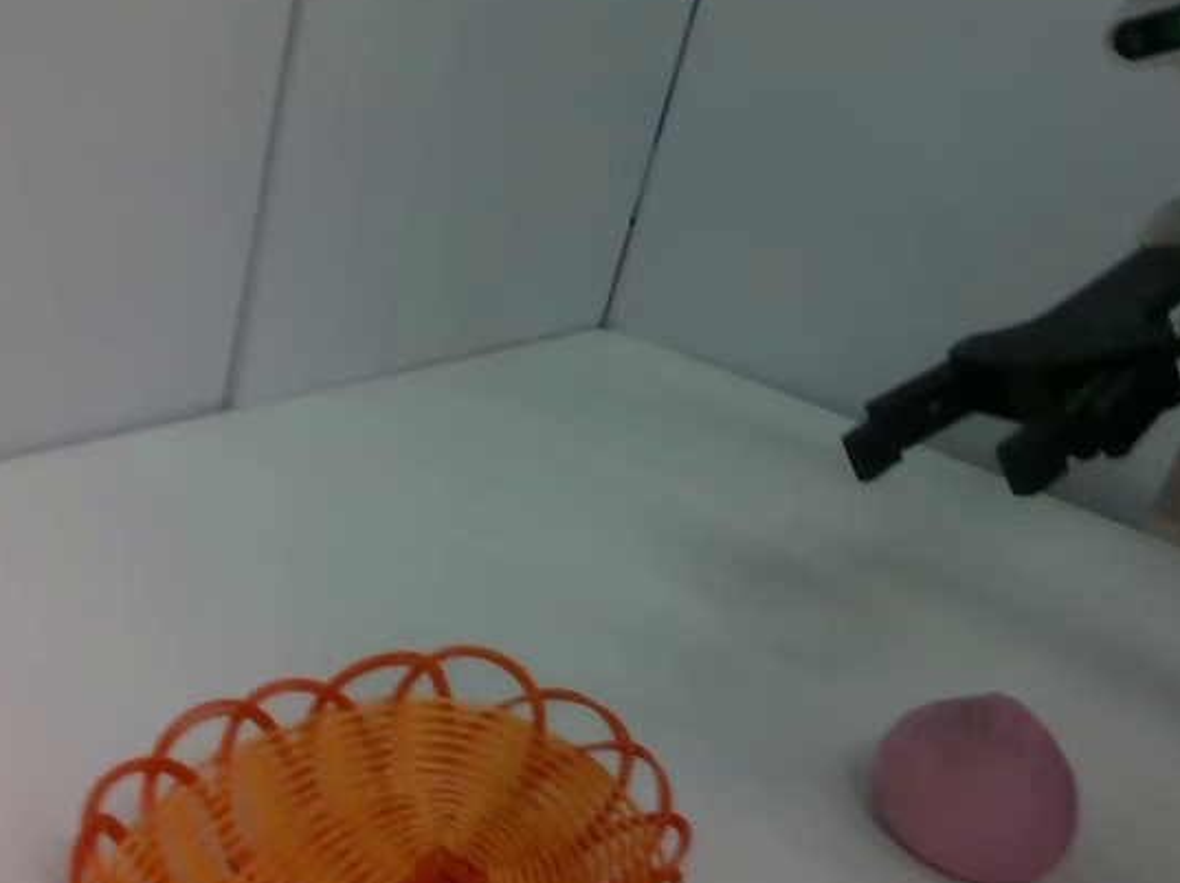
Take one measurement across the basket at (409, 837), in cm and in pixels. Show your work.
Actual size ~ 16.1 cm
Edge pixels: (84, 817), (677, 817)
Size in the image = 677 - 84 = 593 px
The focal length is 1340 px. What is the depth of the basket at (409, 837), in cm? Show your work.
Depth = focal length * actual size / size in the image = 1340 * 16.1 / 593 = 36.4 cm
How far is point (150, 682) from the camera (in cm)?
41.6
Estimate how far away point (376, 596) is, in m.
0.500
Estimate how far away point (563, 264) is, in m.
0.847
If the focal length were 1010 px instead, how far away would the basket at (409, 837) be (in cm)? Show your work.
Depth = focal length * actual size / size in the image = 1010 * 16.1 / 593 = 27.4 cm
